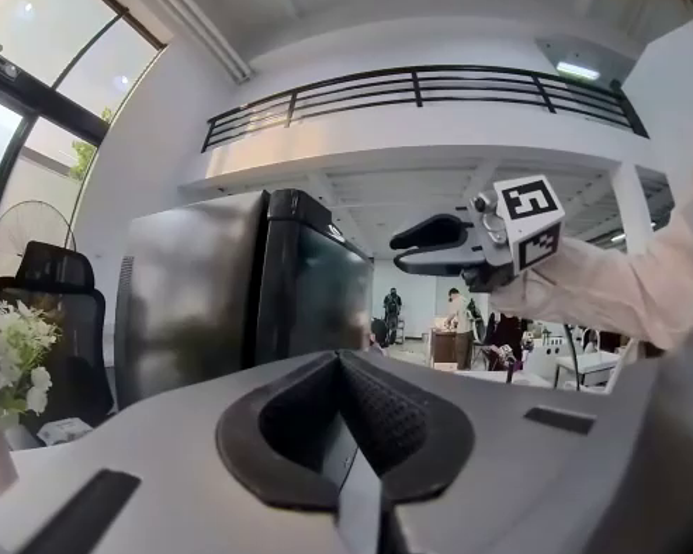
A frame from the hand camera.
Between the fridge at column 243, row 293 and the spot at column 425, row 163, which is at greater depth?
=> The spot at column 425, row 163.
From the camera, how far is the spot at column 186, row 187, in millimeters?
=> 2330 mm.
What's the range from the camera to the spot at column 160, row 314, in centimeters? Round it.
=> 21 cm.
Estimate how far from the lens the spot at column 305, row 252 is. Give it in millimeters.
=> 194 mm.
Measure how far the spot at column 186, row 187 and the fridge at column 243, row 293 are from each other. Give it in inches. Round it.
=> 129 in.
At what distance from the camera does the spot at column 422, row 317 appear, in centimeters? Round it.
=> 542 cm.
